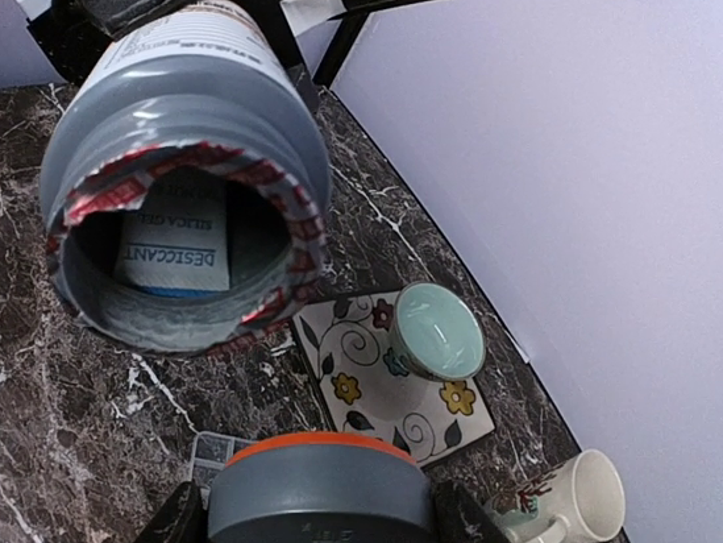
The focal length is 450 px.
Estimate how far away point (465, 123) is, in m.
0.653
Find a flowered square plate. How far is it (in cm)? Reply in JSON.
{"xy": [375, 400], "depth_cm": 45.3}
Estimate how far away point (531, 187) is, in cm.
58.8
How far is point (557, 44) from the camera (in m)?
0.504
